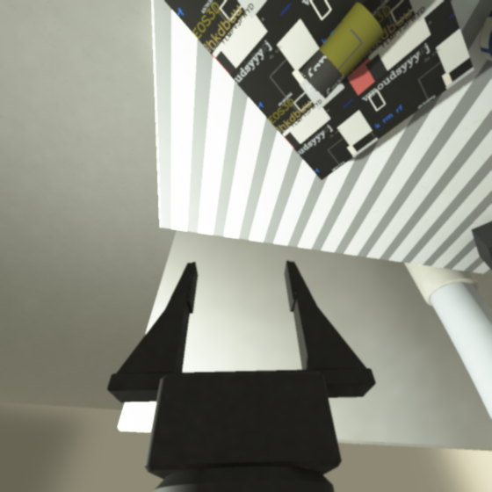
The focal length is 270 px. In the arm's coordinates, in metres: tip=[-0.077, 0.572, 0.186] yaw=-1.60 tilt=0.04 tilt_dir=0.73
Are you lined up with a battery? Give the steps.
Battery: at (343, 50)
Going straight down, the gripper lands at: (245, 116)
Gap right in the image ≈ 0.080 m
Gap up in the image ≈ 0.073 m
Image right, in the arm's axes = (cos(yaw), sin(yaw)) = (cos(-1.60), sin(-1.60)) = (-0.029, -1.000)
Image up, in the arm's axes = (-sin(yaw), cos(yaw)) = (1.000, -0.029)
Move = gap right · image right + gap up · image up = 0.080 · (-0.029, -1.000) + 0.073 · (1.000, -0.029) = (0.071, -0.082) m
New position = tip + move = (-0.077, 0.572) + (0.071, -0.082) = (-0.006, 0.490) m
Length of the move = √(0.071² + (-0.082)²) = 0.108 m
Lined up (within 0.02 m)? 0.108 ≥ 0.02, so no
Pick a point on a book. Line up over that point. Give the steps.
Book: at (365, 97)
Going straight down, the gripper lands at: (245, 116)
Gap right in the image ≈ 0.120 m
Gap up in the image ≈ 0.032 m
Image right, in the arm's axes = (cos(yaw), sin(yaw)) = (cos(-1.60), sin(-1.60)) = (-0.029, -1.000)
Image up, in the arm's axes = (-sin(yaw), cos(yaw)) = (1.000, -0.029)
Move = gap right · image right + gap up · image up = 0.120 · (-0.029, -1.000) + 0.032 · (1.000, -0.029) = (0.029, -0.121) m
New position = tip + move = (-0.077, 0.572) + (0.029, -0.121) = (-0.048, 0.451) m
Length of the move = √(0.029² + (-0.121)²) = 0.124 m
Lined up before moving (within 0.02 m)? 0.124 ≥ 0.02, so no
